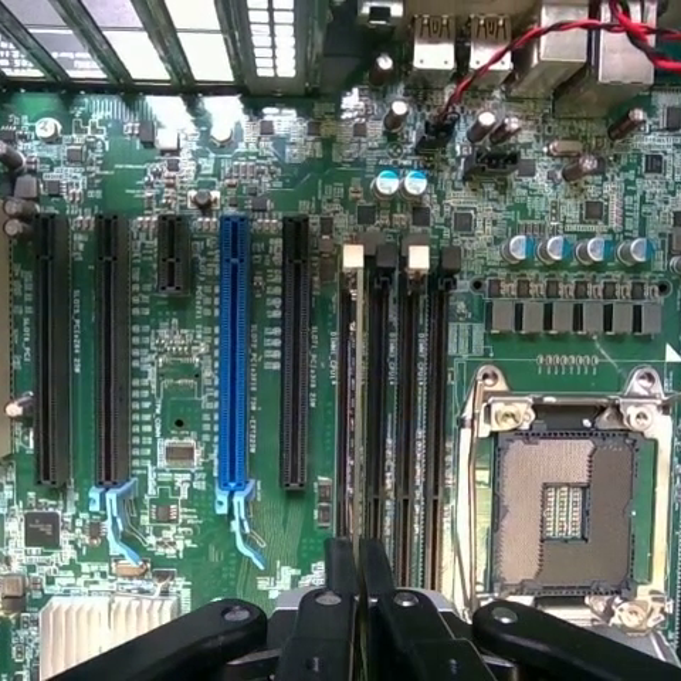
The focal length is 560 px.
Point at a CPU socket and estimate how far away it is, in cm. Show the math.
Pixel: (562, 511)
Edges: (457, 489), (670, 500)
Apparent size = √((670 - 457)² + (500 - 489)²) = 213 px
True size ≈ 7.8 cm
Distance = focal length × true size / apparent size = 560 × 7.8 / 213 = 20.5 cm
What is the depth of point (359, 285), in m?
0.18
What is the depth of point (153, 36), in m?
0.15
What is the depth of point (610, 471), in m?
0.20
